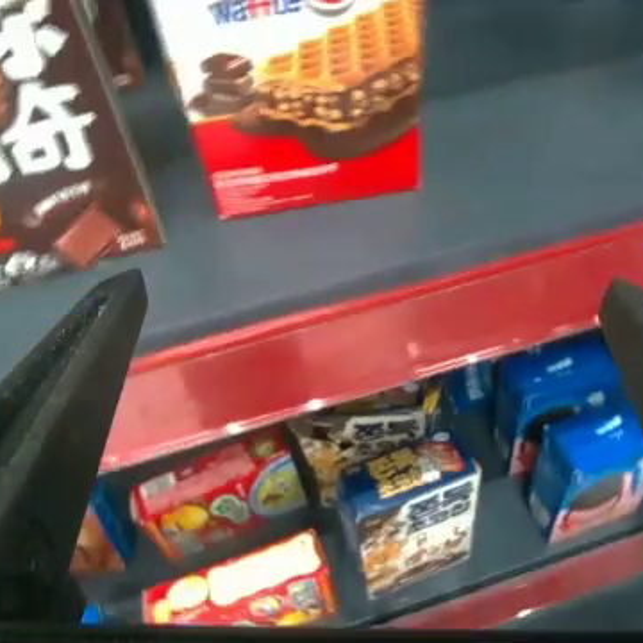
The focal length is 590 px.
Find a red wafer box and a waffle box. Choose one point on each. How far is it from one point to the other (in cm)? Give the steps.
Red wafer box: pixel (268, 588), depth ≈ 48.9 cm
Waffle box: pixel (297, 68), depth ≈ 23.1 cm
Gap in the image plane ≈ 32.2 cm
Depth gap = 48.9 - 23.1 = 25.8 cm
Total distance = √(gap in the image plane² + depth gap²) = √(32.2² + 25.8²) = 41.3 cm
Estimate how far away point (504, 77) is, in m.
0.36
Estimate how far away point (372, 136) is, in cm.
25.6
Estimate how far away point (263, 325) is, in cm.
22.8
